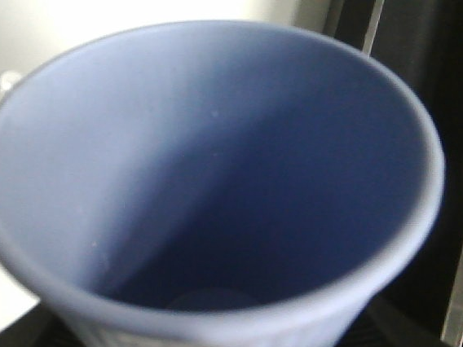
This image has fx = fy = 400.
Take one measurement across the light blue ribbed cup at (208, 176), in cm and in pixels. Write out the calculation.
Physical size ≈ 7.8 cm
Edges: (73, 332), (329, 39)
Size in the image = √((329 − 73)² + (332 − 39)²) = 389 px
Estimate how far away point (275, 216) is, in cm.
12.5
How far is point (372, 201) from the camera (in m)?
0.086
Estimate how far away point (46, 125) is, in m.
0.085
